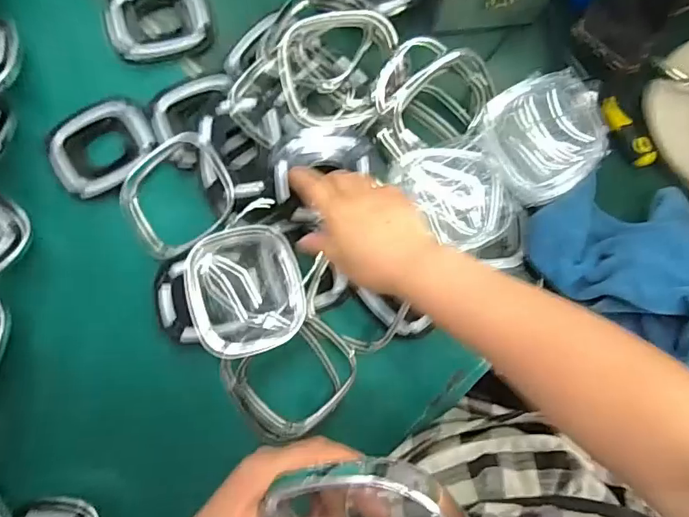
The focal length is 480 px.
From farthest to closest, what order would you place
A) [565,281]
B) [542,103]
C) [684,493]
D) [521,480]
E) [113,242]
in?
[113,242]
[565,281]
[542,103]
[521,480]
[684,493]

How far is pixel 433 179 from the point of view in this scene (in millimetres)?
507

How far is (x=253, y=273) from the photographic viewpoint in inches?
20.16

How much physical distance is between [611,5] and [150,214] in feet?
2.50

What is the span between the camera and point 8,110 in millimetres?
520

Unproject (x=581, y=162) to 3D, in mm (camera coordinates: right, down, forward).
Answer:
(235, -95, 461)

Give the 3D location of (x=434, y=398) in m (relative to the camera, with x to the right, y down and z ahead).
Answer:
(0.100, 0.153, 0.529)

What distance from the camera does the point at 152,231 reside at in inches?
21.08

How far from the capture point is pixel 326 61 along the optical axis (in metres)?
0.53

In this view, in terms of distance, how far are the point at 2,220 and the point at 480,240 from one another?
484 millimetres

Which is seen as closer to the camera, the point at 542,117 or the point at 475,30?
the point at 542,117

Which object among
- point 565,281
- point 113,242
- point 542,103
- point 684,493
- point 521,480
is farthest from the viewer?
point 113,242

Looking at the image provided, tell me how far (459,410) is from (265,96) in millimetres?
398

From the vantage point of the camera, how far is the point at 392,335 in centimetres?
50.4

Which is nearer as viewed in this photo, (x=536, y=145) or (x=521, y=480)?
(x=521, y=480)

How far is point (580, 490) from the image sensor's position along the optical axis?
1.159 ft

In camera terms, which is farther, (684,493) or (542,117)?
(542,117)

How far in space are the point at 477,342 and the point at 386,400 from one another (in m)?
0.22

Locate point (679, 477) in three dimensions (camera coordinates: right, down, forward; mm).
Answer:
(168, 110, 234)

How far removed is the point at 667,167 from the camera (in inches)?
20.55

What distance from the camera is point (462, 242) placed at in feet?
1.59

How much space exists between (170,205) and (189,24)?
0.20 m

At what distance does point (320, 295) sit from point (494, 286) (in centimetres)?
24.5
